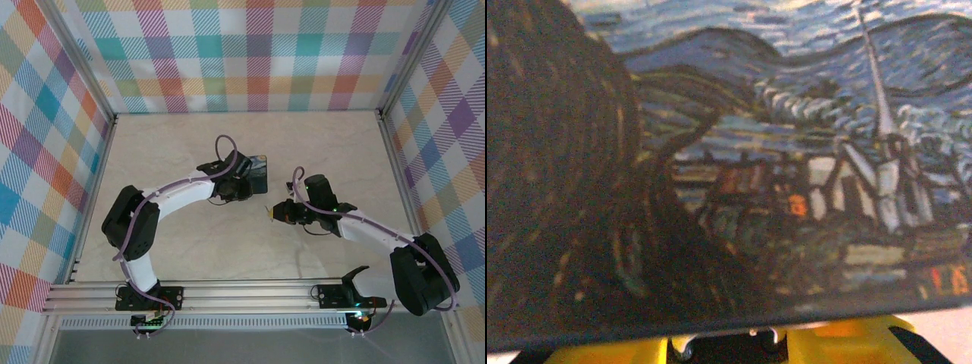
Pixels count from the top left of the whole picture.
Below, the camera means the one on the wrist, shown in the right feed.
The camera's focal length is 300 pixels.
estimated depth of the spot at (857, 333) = 60 mm
